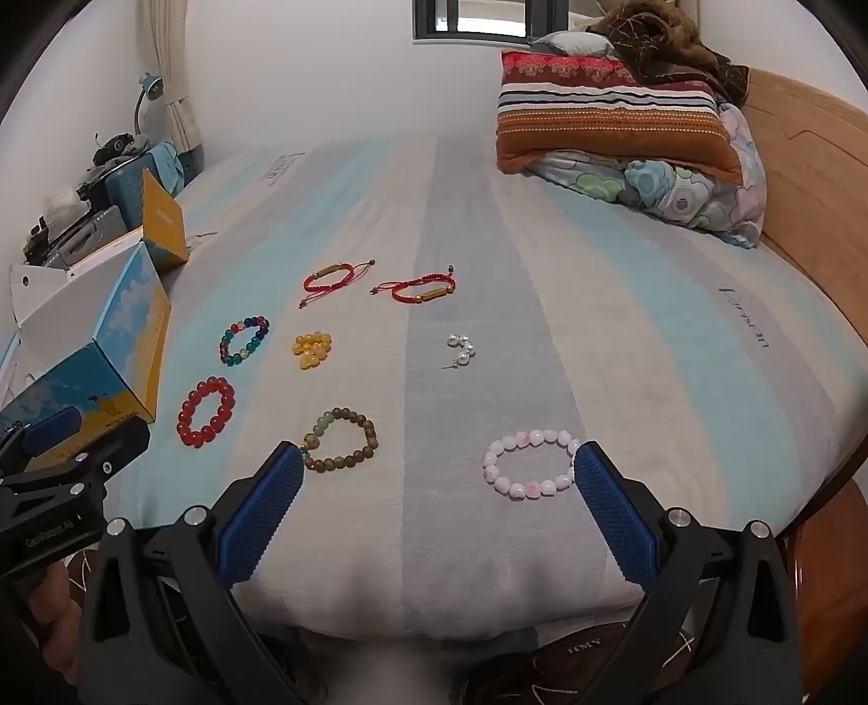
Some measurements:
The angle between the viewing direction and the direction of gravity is 45 degrees.
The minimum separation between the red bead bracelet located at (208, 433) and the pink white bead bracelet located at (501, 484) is 22.6 centimetres.
